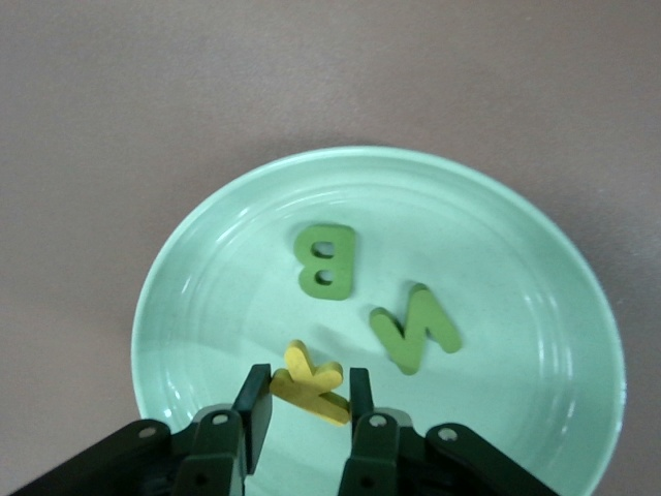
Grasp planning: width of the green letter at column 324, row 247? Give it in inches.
0.9 in
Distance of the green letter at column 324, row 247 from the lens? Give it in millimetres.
172 mm
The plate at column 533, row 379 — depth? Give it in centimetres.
17.3 cm
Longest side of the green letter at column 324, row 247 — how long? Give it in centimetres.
3.1 cm
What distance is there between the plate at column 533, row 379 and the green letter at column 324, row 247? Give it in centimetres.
10.7 cm
